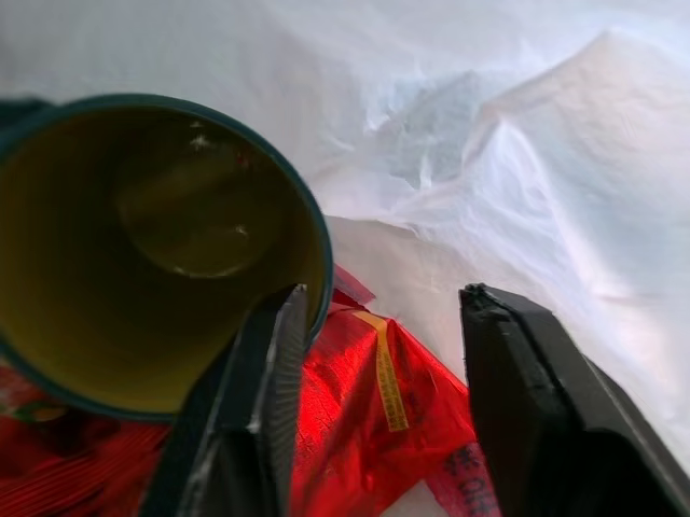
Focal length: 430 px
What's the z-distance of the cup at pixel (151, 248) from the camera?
about 7.1 in
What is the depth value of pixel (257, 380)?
about 2.6 in
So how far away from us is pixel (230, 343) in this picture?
about 2.8 in
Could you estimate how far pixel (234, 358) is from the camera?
about 2.7 in
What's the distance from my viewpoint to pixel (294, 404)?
about 3.2 in
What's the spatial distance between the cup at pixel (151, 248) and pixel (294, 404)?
about 5.0 in
